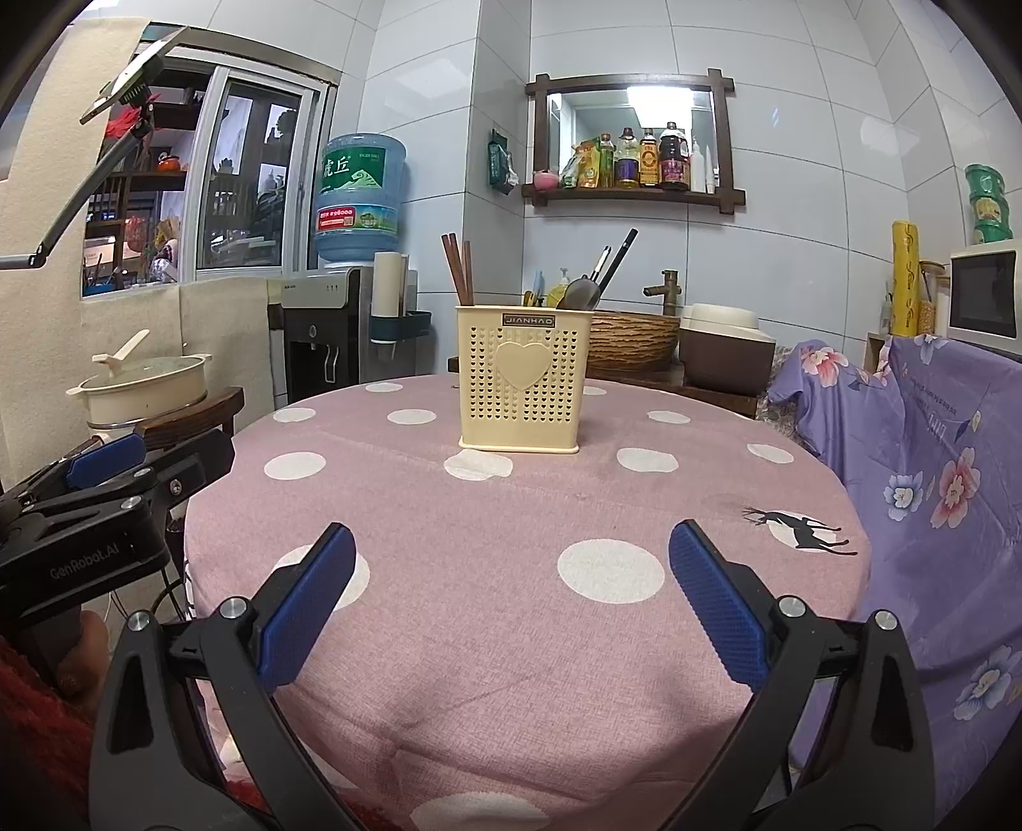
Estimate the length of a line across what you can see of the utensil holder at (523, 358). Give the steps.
Real size ≈ 13.0 cm
Opposite edges: (459, 376), (584, 382)
Size in pixels = sqrt((584 - 459)^2 + (382 - 376)^2) = 125 px
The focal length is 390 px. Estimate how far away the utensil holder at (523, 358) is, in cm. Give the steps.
Distance = focal length * real size / size in pixels = 390 * 13.0 / 125 = 40.6 cm
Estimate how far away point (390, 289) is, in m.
0.91
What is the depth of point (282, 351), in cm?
105.3
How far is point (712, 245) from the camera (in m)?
1.08
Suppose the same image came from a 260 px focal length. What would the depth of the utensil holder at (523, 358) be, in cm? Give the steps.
Distance = focal length * real size / size in pixels = 260 * 13.0 / 125 = 27.0 cm
